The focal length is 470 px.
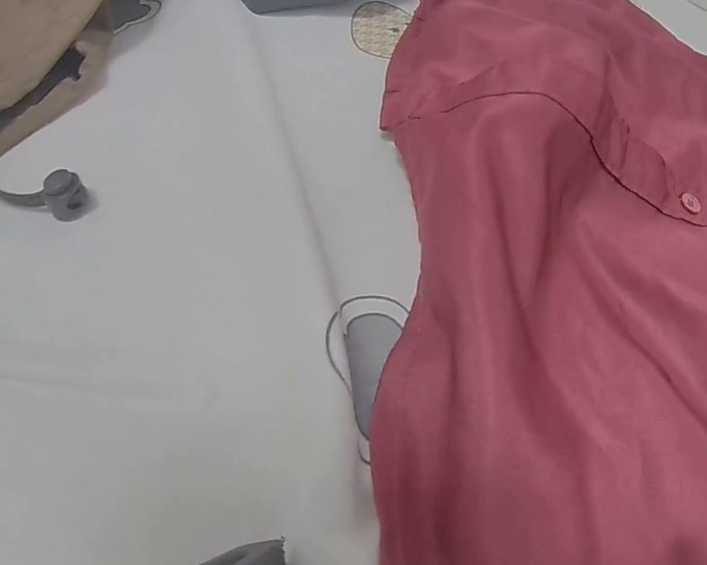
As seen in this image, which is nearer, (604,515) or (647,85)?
(604,515)

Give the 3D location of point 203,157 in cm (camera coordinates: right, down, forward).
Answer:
(-5.0, -4.0, 15.5)

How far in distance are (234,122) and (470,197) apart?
86 mm

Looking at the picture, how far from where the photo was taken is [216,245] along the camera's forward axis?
0.449ft

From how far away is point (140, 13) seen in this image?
20.9 centimetres

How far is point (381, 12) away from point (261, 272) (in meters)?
0.173

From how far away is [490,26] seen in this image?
0.220m

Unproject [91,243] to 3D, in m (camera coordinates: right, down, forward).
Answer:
(-0.076, -0.012, 0.134)

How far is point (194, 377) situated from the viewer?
115 millimetres

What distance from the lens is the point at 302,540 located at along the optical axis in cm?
9.6

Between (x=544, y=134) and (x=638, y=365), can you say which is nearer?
(x=638, y=365)

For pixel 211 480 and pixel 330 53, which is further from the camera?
pixel 330 53

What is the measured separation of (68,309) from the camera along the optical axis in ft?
0.400

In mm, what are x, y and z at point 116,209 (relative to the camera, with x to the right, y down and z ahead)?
(-72, -22, 142)

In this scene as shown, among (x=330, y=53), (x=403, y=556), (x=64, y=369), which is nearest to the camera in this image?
(x=403, y=556)

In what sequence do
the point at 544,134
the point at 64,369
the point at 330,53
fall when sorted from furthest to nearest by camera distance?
1. the point at 330,53
2. the point at 544,134
3. the point at 64,369

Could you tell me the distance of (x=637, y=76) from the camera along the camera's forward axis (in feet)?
0.725

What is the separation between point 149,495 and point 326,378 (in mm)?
49

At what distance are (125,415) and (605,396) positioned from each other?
0.121 m

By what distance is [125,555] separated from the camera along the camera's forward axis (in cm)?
9.1

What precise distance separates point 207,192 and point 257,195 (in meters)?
0.015

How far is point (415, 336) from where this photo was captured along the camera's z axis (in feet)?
0.385

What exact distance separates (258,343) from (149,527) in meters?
0.050
